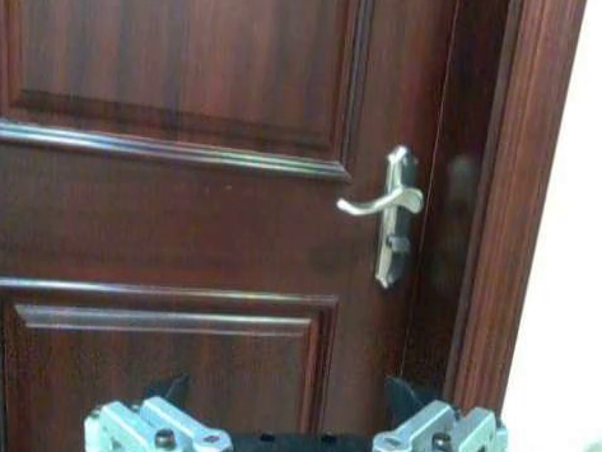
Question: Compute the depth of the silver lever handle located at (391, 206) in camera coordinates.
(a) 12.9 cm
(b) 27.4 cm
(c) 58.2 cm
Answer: c

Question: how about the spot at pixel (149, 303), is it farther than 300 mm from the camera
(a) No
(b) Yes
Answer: b

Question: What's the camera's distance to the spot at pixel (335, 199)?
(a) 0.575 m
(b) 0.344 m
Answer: a

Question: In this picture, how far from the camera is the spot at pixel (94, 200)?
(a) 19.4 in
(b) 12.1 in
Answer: a

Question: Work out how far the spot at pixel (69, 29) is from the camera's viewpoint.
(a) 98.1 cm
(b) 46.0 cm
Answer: b

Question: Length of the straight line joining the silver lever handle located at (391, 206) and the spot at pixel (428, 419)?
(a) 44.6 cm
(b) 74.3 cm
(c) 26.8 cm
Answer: a

